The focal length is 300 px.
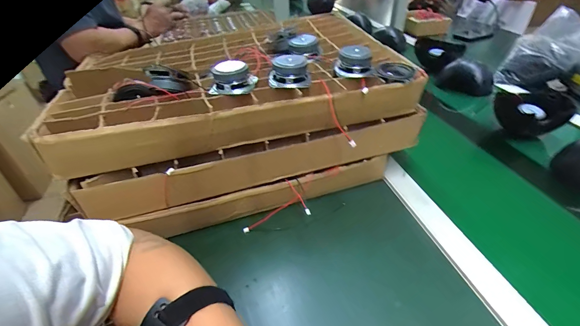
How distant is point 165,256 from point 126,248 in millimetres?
35

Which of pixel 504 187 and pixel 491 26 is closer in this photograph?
pixel 504 187

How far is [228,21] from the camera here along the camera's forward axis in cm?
103.5

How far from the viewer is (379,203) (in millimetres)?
440

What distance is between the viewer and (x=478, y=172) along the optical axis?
0.44 meters

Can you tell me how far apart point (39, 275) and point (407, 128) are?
1.375ft

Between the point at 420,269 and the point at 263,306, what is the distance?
0.803 feet

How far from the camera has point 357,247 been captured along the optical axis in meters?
0.46

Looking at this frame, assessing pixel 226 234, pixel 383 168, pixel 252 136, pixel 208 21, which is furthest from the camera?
pixel 208 21

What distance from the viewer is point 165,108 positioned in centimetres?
34.8

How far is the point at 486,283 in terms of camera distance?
0.44 metres

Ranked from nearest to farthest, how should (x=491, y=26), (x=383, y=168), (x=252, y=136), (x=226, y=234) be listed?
1. (x=252, y=136)
2. (x=226, y=234)
3. (x=383, y=168)
4. (x=491, y=26)

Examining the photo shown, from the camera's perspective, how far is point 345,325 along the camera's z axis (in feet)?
1.52

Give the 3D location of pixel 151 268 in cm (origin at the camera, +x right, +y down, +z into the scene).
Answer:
(-12.9, 9.9, 28.7)

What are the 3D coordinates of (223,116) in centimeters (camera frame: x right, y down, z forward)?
(-7.2, -5.0, 33.5)

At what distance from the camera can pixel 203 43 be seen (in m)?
0.49

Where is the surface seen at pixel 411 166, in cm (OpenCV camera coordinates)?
(17.9, 0.6, 44.1)

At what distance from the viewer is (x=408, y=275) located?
0.46 m

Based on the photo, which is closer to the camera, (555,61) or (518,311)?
(518,311)

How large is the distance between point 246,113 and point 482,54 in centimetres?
131.7

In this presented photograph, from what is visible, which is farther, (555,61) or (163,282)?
(555,61)

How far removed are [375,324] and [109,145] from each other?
17.31 inches

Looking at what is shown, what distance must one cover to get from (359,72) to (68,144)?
13.25 inches
